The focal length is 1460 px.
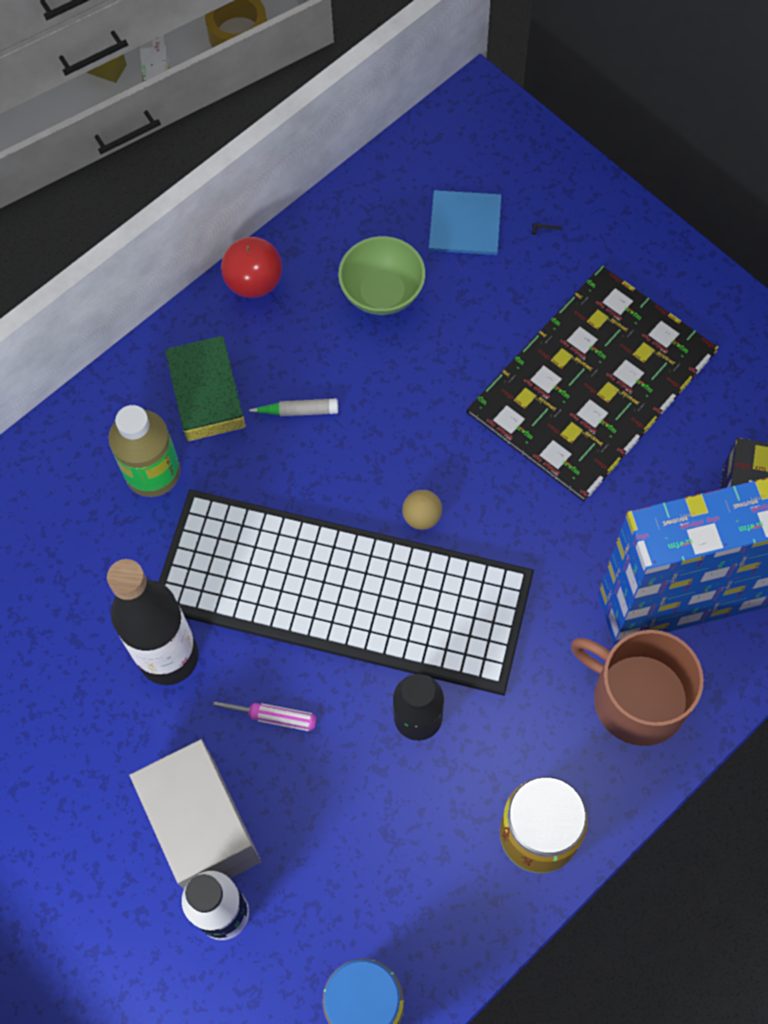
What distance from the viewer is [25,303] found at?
4.681ft

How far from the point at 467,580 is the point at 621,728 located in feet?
0.683

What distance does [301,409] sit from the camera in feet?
4.980

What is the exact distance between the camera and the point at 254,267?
5.037 feet

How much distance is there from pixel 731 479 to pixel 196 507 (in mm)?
529

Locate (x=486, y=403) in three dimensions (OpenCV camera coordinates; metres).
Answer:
(0.106, -0.113, 1.521)

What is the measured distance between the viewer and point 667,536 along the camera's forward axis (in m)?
1.238

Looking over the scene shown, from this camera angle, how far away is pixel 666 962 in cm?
197.1

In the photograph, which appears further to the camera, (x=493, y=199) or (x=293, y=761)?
(x=493, y=199)

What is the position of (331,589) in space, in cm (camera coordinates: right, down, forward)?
(-5.2, 7.6, 143.9)

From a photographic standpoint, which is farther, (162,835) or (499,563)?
(499,563)

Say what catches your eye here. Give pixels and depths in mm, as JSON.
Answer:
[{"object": "mug", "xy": [643, 685], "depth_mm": 1410}, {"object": "ball", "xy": [422, 509], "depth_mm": 1446}]

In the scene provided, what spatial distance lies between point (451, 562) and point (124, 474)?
339 millimetres

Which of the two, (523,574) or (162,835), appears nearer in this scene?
(162,835)

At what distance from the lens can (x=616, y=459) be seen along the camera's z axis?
149.4 centimetres

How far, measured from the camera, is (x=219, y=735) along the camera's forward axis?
4.604 feet

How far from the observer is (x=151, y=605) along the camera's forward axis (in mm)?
1267

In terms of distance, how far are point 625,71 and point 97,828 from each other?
1.032 meters
